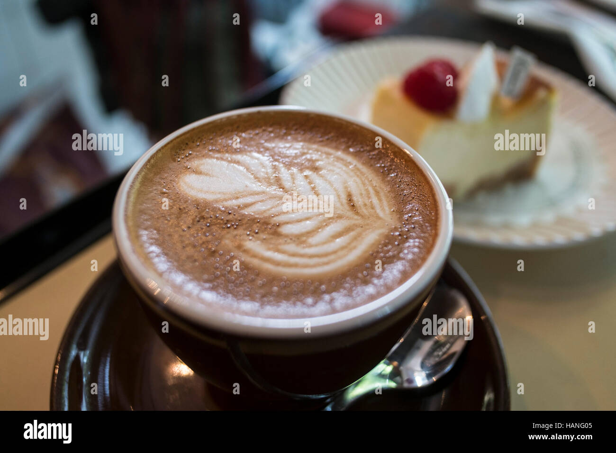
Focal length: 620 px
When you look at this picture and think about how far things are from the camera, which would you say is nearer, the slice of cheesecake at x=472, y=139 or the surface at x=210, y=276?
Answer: surface at x=210, y=276
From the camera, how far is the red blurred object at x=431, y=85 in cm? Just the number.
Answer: 32.8
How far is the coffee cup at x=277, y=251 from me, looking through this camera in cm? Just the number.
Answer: 18.4
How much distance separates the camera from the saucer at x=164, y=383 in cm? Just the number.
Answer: 20.6
